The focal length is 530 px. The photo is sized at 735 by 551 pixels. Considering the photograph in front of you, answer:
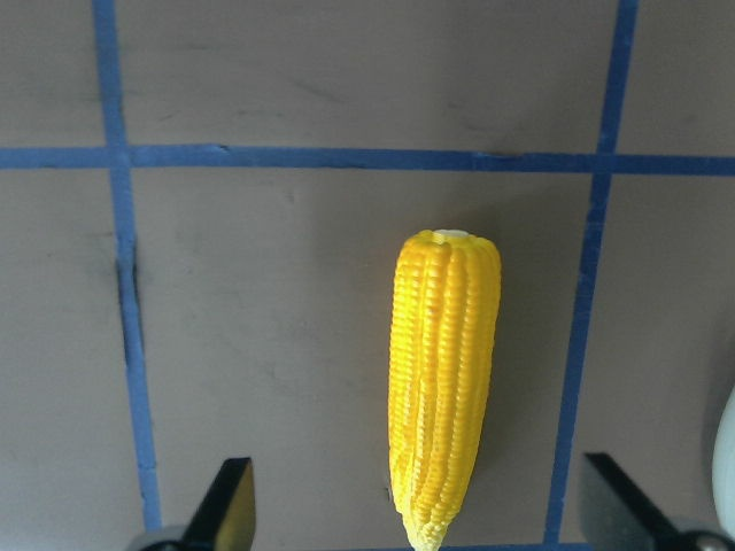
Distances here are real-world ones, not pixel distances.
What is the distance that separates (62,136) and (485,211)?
0.213 m

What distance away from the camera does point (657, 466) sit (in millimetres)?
326

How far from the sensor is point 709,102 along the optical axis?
0.267 m

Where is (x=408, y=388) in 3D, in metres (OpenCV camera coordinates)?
(0.017, 0.055, 0.258)

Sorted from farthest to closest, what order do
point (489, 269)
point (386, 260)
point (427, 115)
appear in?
point (386, 260) → point (427, 115) → point (489, 269)

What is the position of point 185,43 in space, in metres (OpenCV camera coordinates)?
(-0.088, -0.109, 0.248)

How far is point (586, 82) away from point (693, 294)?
13.3 cm

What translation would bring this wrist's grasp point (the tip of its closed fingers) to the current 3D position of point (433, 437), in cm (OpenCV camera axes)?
(1.8, 2.1, 9.7)

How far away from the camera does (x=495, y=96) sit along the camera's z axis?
0.262 meters

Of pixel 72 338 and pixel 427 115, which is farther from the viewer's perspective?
pixel 72 338

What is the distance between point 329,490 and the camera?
12.63 inches

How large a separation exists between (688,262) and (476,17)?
17.4cm

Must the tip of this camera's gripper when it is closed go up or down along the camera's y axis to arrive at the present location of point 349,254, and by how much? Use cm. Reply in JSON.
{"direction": "up", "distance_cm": 6.9}

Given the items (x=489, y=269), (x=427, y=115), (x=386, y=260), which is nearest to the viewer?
(x=489, y=269)

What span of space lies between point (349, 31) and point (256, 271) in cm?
12.7

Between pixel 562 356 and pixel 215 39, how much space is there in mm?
246

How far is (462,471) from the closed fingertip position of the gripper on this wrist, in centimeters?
11.7

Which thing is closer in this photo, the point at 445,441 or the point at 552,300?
the point at 445,441

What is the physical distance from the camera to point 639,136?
0.270 m

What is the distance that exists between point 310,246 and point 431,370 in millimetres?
89

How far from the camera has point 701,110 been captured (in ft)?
0.880

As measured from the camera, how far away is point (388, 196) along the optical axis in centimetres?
27.3

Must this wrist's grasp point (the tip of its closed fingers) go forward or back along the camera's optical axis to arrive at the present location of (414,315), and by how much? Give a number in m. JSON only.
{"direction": "forward", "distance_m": 0.089}

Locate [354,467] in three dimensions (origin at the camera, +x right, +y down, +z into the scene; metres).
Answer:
(-0.011, 0.115, 0.317)

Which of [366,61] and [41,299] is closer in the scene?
[366,61]

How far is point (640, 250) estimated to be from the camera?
0.287m

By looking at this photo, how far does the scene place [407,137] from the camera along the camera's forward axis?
26.5 centimetres
